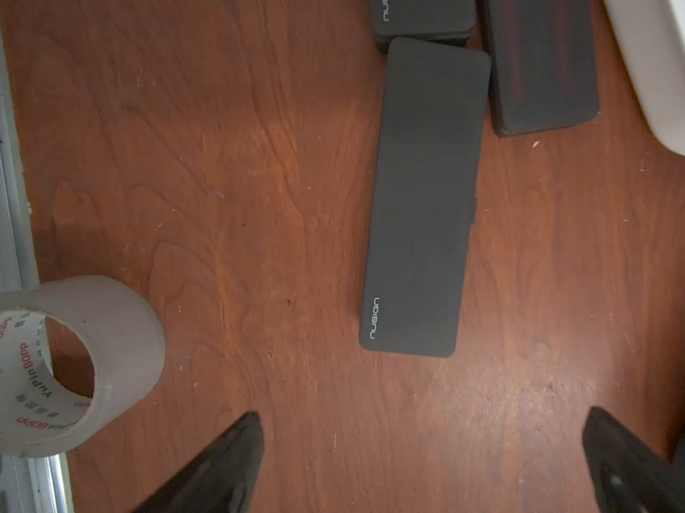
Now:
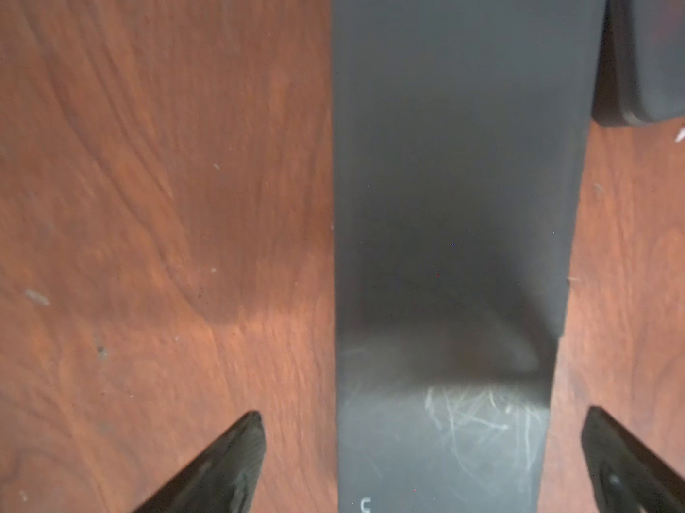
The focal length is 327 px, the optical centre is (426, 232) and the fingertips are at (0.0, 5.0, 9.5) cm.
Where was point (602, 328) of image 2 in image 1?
[501, 237]
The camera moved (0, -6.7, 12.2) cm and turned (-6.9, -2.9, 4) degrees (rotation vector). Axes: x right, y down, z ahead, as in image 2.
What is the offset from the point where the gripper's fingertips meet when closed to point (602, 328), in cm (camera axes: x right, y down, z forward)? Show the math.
In image 1: (501, 237)
Lens distortion: small
With the camera's turn undone = (501, 237) rotated by (6.9, 2.9, -4) degrees = (518, 191)
Parallax in y = 191 − 328 = -137 px
Pixels from centre = 191 − 232 = -41 px
Depth = (focal length × move down − pixels from centre × move ahead) / parallax = (327 × (-6.7) − (-41) × 12.2) / (-137) = (-2190.9 − (-500.2)) / (-137) = -1690.7 / (-137) = 12.3 cm
Right of the camera ≈ 6.6 cm
Down from the camera ≈ 3.4 cm
Offset = (right, down, depth) − fingertips = (6.6, 3.4, 12.3) − (0.0, 5.0, 9.5) = (6.6, -1.6, 2.8) cm
Between the fingers? no
